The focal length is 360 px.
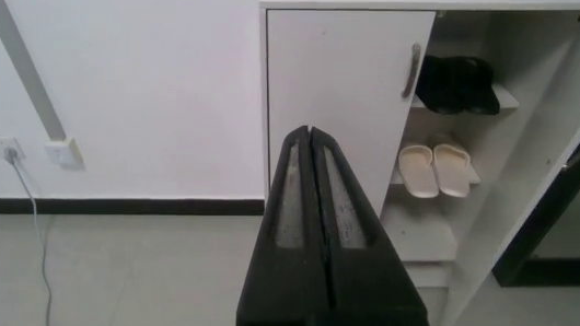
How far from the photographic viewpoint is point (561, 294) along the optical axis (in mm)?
1025

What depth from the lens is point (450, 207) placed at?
981mm

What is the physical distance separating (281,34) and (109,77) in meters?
0.54

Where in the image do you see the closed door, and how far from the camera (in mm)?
(341, 83), 568 mm

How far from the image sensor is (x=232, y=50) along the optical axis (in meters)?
0.81

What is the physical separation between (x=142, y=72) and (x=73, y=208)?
0.57 m

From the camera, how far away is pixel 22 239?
107.7 cm

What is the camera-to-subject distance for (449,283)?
1002mm

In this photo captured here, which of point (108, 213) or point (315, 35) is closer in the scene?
point (315, 35)

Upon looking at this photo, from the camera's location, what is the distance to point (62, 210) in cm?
113.3

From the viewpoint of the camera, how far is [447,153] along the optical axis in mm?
858

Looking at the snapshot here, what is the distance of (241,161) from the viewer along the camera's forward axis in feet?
3.40

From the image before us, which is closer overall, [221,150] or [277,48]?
[277,48]

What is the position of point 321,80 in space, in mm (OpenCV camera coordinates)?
(48, -130, 561)

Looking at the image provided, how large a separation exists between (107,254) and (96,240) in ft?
0.23

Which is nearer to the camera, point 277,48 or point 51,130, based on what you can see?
point 277,48

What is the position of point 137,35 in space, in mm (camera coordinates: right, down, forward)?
(-339, -283, 778)

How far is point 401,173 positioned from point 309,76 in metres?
0.39
